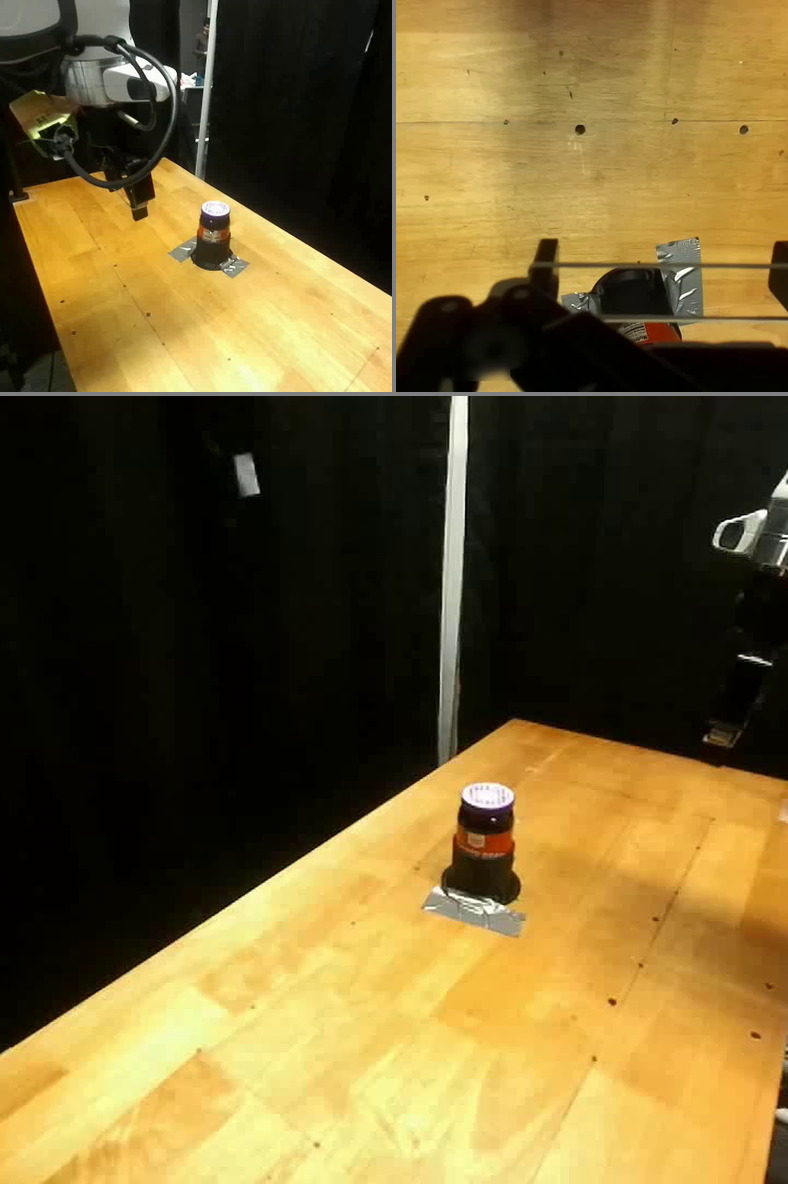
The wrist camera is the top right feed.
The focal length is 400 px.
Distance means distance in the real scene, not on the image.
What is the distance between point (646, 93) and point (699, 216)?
0.147 m

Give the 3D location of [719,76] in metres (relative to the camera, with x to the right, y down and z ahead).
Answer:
(0.116, -0.109, 0.364)

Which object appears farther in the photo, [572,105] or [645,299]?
[645,299]

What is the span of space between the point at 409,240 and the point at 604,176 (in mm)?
215

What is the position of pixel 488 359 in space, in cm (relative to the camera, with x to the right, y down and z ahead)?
(-2.9, 4.6, 11.2)

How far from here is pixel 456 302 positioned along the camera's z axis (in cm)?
10.8

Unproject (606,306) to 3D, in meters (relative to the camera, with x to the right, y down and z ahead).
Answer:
(0.017, 0.126, 0.454)

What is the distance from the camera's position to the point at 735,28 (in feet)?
1.138

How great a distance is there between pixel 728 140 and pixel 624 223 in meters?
0.134

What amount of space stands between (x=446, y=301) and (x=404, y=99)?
304 millimetres

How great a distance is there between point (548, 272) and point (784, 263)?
0.290 feet

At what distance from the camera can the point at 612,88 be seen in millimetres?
364

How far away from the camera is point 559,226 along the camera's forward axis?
1.387 feet

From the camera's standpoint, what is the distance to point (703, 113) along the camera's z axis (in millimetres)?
380

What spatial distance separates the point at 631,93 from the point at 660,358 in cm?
31.3

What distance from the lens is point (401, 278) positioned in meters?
0.440

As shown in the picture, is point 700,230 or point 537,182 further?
point 700,230

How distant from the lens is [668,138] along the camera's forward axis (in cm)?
38.9

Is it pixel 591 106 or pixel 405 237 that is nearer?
pixel 591 106

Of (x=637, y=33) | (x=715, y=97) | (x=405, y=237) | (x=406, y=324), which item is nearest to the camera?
(x=637, y=33)

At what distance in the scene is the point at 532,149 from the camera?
0.385 meters

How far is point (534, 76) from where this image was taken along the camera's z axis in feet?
1.166

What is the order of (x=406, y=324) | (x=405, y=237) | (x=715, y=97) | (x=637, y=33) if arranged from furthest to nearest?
(x=406, y=324)
(x=405, y=237)
(x=715, y=97)
(x=637, y=33)
